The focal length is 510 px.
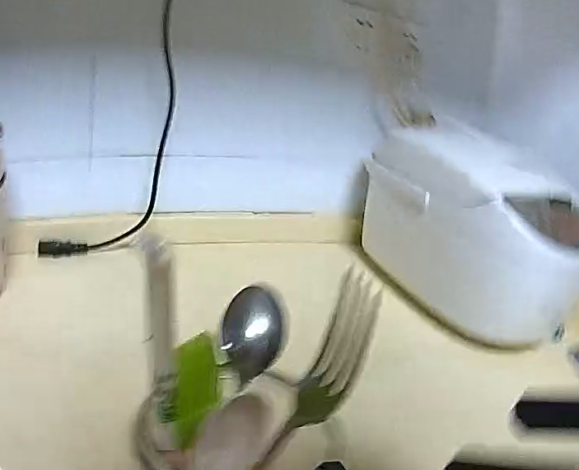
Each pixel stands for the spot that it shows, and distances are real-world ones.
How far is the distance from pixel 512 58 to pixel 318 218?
48.0 centimetres

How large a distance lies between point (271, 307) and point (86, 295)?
0.371 metres

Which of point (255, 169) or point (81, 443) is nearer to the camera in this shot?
point (81, 443)

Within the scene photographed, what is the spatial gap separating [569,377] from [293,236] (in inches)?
17.63

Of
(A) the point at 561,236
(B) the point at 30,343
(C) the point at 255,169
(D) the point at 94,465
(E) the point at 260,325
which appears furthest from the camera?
(C) the point at 255,169

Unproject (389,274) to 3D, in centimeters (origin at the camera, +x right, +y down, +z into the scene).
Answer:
(14.7, 5.3, 73.5)

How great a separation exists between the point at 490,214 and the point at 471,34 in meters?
0.386

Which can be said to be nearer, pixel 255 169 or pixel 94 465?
pixel 94 465

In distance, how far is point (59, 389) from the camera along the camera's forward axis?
1.286ft

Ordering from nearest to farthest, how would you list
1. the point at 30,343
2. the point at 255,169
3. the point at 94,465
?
the point at 94,465, the point at 30,343, the point at 255,169

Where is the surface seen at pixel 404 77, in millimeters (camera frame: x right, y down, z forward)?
(186, -243, 747)

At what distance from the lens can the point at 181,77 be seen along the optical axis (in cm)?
60.1

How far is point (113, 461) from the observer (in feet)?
1.101

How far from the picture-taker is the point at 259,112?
0.668 m

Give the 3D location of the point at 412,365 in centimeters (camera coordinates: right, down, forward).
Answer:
(14.0, 13.6, 54.2)

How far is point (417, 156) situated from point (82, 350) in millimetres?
480

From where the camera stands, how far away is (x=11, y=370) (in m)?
0.396

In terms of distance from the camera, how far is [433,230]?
0.634m

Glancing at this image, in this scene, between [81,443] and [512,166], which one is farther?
[512,166]

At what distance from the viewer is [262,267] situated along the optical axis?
26.85 inches

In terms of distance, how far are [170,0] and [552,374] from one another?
0.655m

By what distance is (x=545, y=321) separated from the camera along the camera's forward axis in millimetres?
564

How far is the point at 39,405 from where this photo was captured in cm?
36.8
